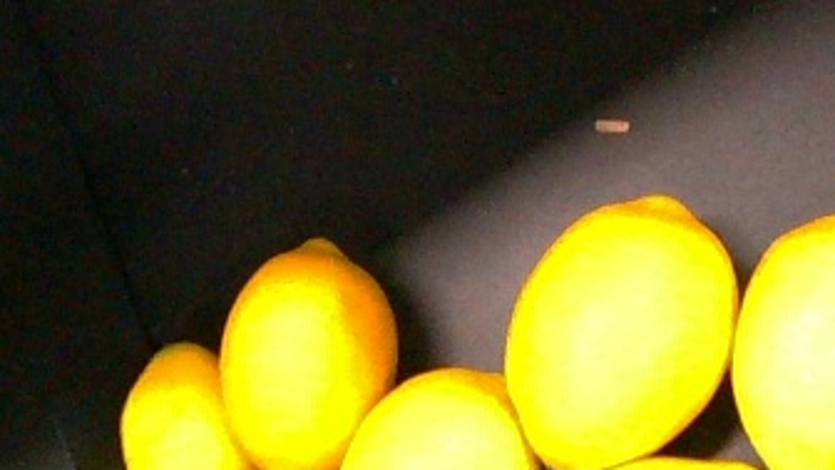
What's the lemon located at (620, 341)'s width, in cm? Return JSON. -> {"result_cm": 7.9}
